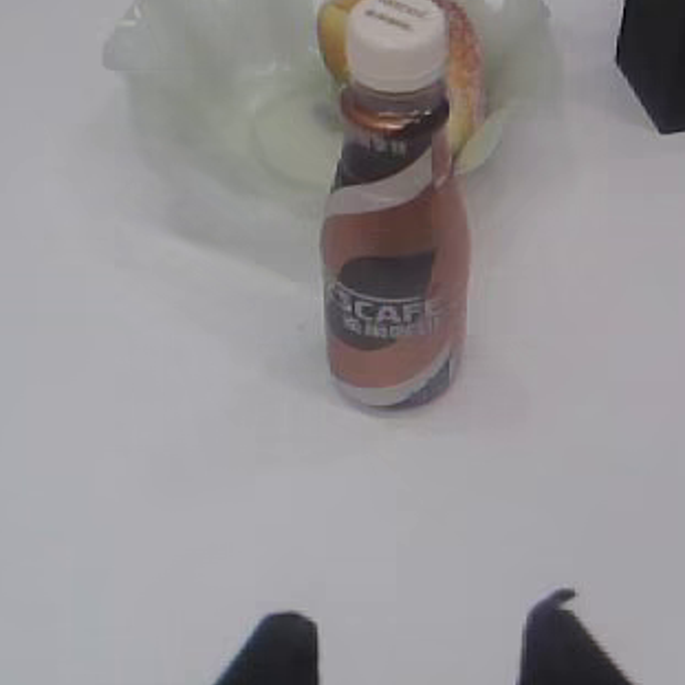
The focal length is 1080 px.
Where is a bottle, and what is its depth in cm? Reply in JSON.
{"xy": [393, 225], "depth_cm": 38.1}
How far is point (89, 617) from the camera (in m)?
0.394
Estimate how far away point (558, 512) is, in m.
0.423
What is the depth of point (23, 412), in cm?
45.4
